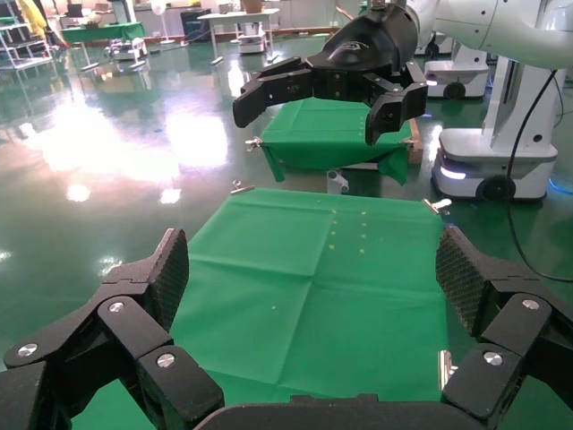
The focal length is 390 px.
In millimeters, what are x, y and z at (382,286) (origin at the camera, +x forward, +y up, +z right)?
(770, -141, 191)

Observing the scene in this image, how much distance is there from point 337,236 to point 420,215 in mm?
232

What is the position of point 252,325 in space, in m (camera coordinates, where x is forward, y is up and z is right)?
(0.694, -0.198, -0.062)

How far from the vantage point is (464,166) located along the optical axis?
1.95 meters

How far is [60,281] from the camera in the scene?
1.56 m

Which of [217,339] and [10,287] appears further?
[10,287]

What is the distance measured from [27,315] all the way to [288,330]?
3.947 feet

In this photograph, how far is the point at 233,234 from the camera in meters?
0.92

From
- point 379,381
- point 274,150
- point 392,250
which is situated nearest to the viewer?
point 379,381

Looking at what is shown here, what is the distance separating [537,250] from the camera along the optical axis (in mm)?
1565

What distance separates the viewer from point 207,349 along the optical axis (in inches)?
25.57

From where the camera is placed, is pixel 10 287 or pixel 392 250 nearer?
pixel 392 250

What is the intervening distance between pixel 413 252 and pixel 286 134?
0.80 m

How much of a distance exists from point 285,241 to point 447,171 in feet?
4.59

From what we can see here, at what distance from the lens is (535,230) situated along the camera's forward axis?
167.6 cm

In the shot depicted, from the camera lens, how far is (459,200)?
2.01m

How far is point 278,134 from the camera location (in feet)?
4.90

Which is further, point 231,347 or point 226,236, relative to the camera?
point 226,236

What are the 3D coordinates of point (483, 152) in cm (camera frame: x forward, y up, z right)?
(190.8, 30.5, 96.9)

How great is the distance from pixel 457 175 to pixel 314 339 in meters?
1.60

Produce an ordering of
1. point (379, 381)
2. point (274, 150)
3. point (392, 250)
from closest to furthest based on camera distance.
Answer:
point (379, 381) < point (392, 250) < point (274, 150)

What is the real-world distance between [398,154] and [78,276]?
136.6cm

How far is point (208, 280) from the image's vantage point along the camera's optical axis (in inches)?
31.03
